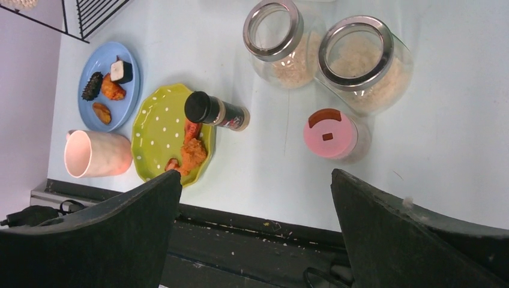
> gripper aperture needed for the cup at pixel (98, 157)?
A. 8 centimetres
B. 17 centimetres
A
> The cup at pixel (98, 157) is how far from the camera?
A. 4 centimetres
B. 10 centimetres
C. 46 centimetres
D. 21 centimetres
C
> Tell me how far into the scene the pink-lidded jar at pixel (336, 133) sits, measured from the camera.
A. 80 centimetres
B. 44 centimetres
C. 146 centimetres
D. 24 centimetres
D
